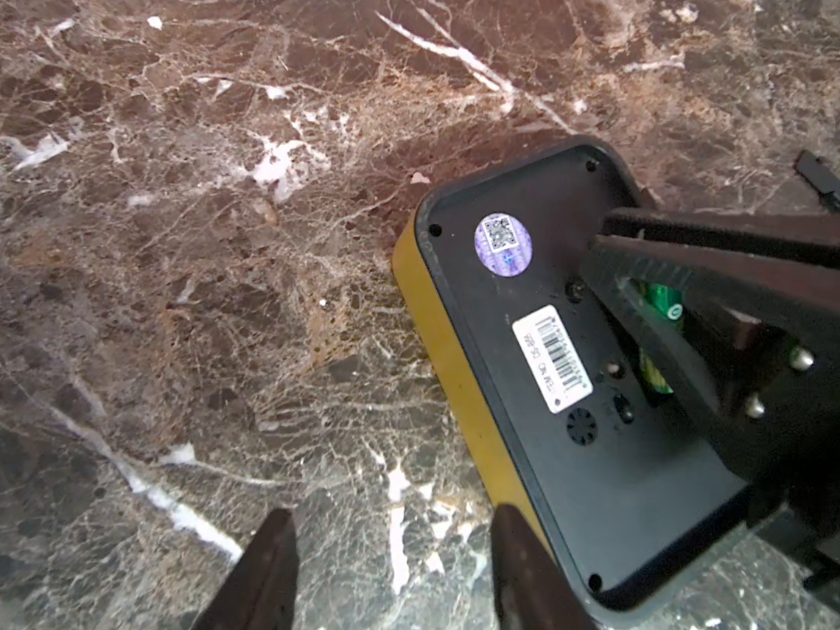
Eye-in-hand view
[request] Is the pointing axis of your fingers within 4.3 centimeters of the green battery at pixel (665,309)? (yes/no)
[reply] no
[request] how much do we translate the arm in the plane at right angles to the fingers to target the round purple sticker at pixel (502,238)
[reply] right 4.3 centimeters, up 0.7 centimeters
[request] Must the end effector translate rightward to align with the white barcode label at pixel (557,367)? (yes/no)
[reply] yes
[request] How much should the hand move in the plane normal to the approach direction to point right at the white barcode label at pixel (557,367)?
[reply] right 6.0 centimeters, down 2.7 centimeters
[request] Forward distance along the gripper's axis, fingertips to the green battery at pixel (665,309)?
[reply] 8.4 centimeters
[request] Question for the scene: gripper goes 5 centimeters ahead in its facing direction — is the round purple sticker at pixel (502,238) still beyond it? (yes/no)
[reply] yes
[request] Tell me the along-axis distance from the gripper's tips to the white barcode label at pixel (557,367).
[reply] 7.8 centimeters
